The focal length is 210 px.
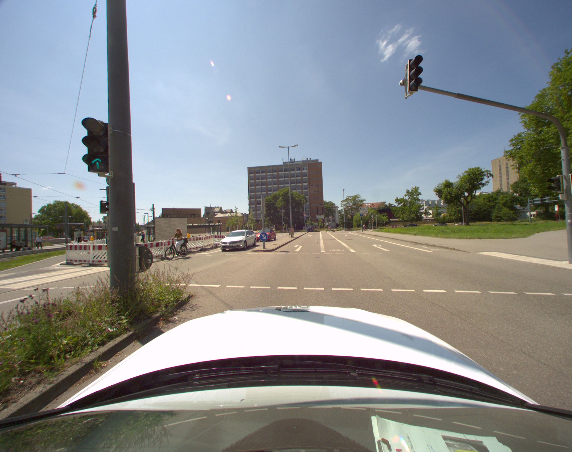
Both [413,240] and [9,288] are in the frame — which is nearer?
[9,288]

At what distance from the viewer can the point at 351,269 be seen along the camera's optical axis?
7.60 m

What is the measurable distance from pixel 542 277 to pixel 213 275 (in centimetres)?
954

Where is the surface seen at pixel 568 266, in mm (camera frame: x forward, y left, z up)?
(7295, -9497, -1391)

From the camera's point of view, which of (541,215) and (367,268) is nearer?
(367,268)

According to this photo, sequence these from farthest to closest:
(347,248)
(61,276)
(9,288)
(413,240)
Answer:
(413,240) > (347,248) > (61,276) > (9,288)

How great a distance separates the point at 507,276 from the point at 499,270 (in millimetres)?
1001

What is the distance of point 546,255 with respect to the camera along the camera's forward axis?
9.24m

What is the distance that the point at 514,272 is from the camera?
6619mm

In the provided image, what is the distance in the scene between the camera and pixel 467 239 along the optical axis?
16960mm

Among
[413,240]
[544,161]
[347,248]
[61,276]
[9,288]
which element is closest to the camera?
[9,288]

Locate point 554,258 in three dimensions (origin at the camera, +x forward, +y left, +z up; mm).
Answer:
(8692, -10757, -1342)

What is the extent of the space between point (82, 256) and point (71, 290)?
902 cm

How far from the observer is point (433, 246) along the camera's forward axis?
14.7 metres

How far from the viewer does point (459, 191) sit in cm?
4138

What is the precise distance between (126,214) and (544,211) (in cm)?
11307

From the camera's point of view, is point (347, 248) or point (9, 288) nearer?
point (9, 288)

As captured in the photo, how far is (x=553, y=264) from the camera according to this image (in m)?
7.74

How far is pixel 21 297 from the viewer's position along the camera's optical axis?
5.61 metres

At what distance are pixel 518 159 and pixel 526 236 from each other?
15696 millimetres

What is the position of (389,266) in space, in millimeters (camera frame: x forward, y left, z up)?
(8163, -3778, -1551)

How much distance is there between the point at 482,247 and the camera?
1235 cm

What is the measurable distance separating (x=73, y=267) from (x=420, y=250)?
61.2 ft
